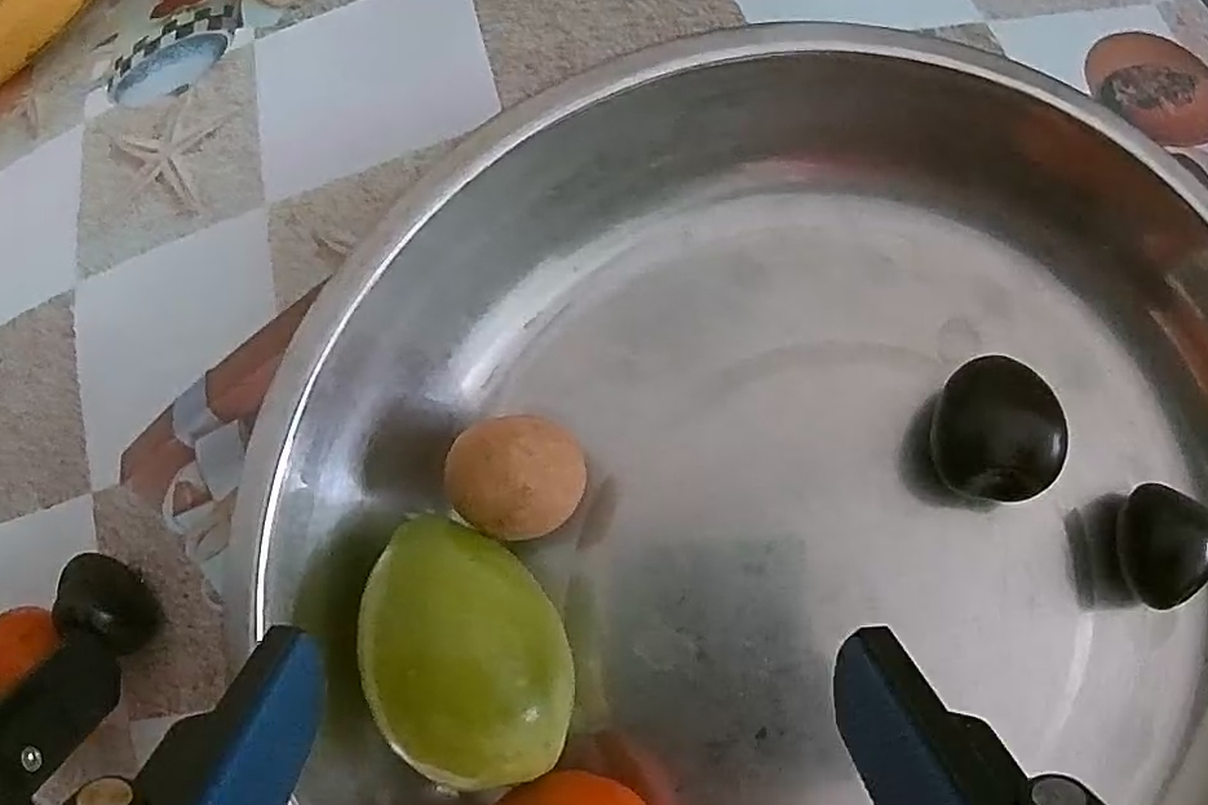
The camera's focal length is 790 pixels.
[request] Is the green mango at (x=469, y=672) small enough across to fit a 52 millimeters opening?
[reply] Yep.
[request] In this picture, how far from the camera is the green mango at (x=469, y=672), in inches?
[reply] Roughly 5.0 inches from the viewpoint.
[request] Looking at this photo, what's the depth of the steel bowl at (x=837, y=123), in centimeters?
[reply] The steel bowl at (x=837, y=123) sits about 15.2 centimeters away.
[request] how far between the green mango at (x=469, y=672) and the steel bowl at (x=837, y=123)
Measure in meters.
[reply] Somewhere around 0.130 meters.
